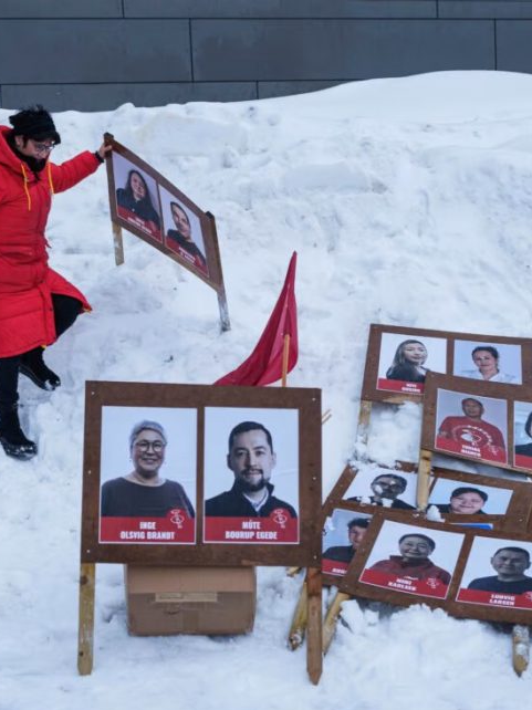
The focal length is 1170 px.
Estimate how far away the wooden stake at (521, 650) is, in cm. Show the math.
Endpoints: (521, 625), (519, 675)
Real size ~ 21.8 cm
Apparent size = sqrt((521 - 519)**2 + (675 - 625)**2) = 50 px
Distance = focal length * real size / apparent size = 1170 * 21.8 / 50 = 510.1 cm
